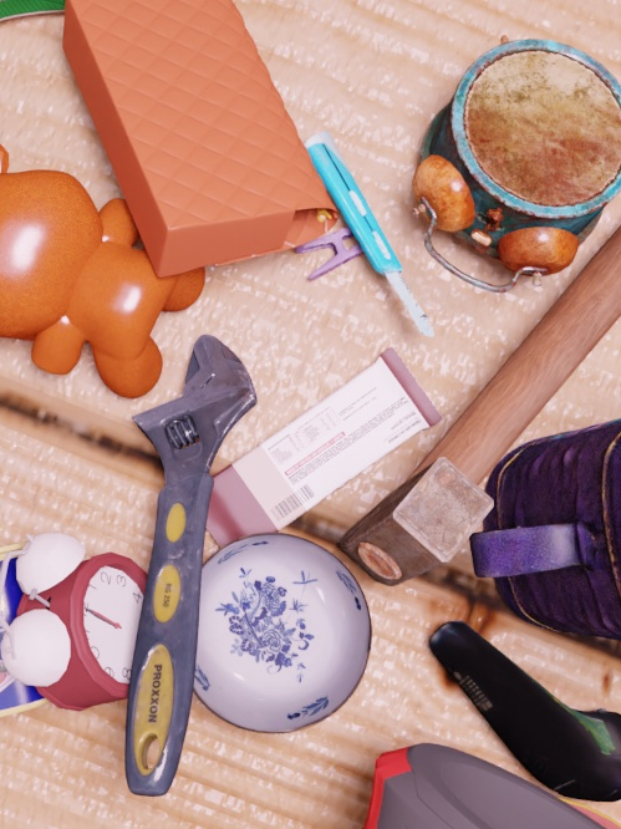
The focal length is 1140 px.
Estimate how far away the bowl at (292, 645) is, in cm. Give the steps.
Edge pixels: (282, 533), (282, 732)
Actual span across the view ~ 11.8 cm
Span in the image = 732 - 533 = 199 px
Distance from the camera = focal length * actual span / span in the image = 1140 * 11.8 / 199 = 67.6 cm
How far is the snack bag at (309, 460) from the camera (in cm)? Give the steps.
Edge pixels: (208, 528), (417, 383)
Actual span across the view ~ 15.6 cm
Span in the image = sqrt((417 - 208)**2 + (528 - 383)**2) = 254 px
Distance from the camera = focal length * actual span / span in the image = 1140 * 15.6 / 254 = 70.0 cm
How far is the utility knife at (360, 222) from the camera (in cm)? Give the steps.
Edge pixels: (312, 135), (423, 334)
Actual span across the view ~ 13.9 cm
Span in the image = sqrt((423 - 312)**2 + (334 - 135)**2) = 228 px
Distance from the camera = focal length * actual span / span in the image = 1140 * 13.9 / 228 = 69.5 cm
